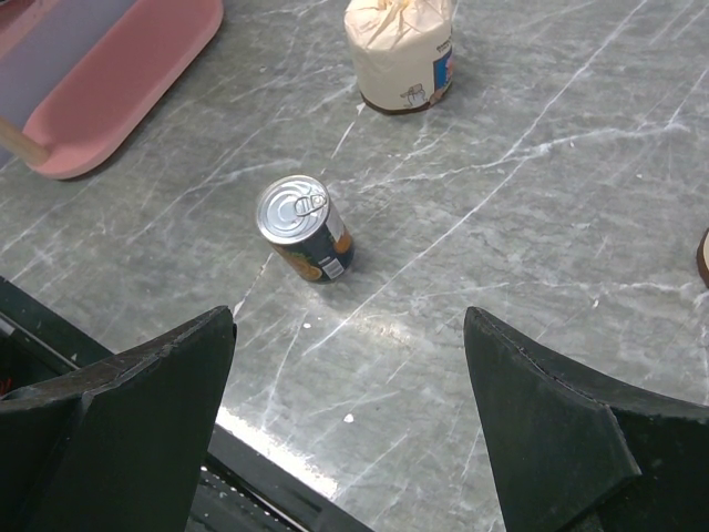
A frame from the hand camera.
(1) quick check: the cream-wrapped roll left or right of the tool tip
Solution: Right
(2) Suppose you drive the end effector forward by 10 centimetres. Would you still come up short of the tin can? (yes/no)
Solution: Yes
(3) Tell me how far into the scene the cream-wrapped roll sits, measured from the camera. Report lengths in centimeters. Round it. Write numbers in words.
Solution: Forty-five centimetres
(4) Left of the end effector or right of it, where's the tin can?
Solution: Left
